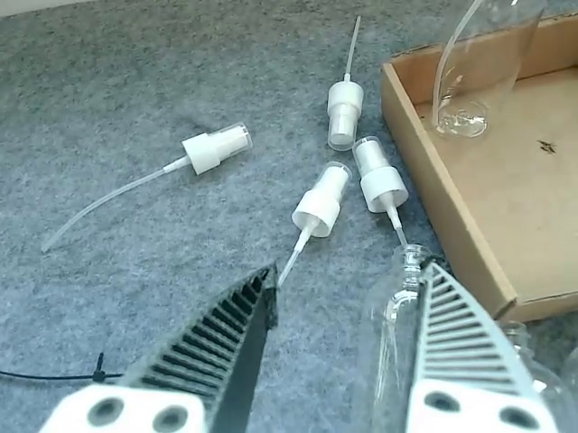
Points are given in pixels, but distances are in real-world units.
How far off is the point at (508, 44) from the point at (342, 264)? My estimate is 13.7 centimetres.
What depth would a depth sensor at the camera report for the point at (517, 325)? Roughly 18.5 centimetres.
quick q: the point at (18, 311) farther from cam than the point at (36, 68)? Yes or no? No
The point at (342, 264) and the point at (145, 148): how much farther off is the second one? Around 6.4 centimetres, I think.
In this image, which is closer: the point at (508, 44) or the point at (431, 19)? The point at (508, 44) is nearer the lens.
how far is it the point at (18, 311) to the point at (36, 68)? Estimated: 22.6 centimetres.
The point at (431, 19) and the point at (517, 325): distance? About 23.8 centimetres.
